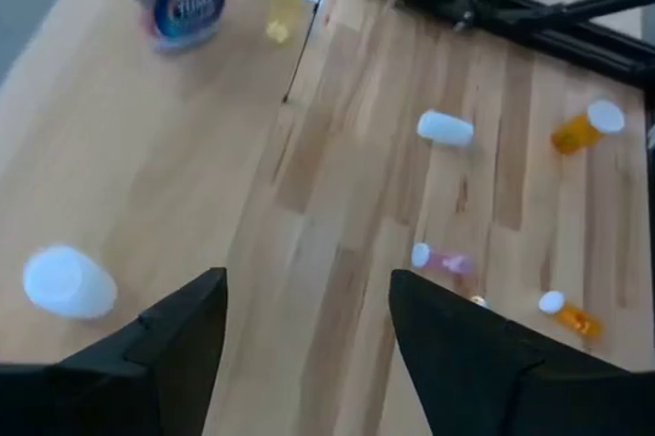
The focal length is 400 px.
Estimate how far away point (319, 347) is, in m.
0.407
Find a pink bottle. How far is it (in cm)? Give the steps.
Location: (452, 263)
Opposite edges: (411, 254), (471, 263)
Size in the image = √((471 - 411)² + (263 - 254)²) = 61 px
Physical size ≈ 7.3 cm
Depth = focal length × physical size / size in the image = 400 × 7.3 / 61 = 47.9 cm
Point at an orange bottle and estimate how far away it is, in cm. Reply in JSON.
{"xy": [568, 314], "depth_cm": 45.2}
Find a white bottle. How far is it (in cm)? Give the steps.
Location: (70, 283)
Opposite edges: (55, 313), (84, 255)
Size in the image = √((84 - 55)² + (313 - 255)²) = 65 px
Physical size ≈ 3.4 cm
Depth = focal length × physical size / size in the image = 400 × 3.4 / 65 = 20.9 cm
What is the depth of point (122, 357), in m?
0.060
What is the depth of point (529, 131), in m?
0.539
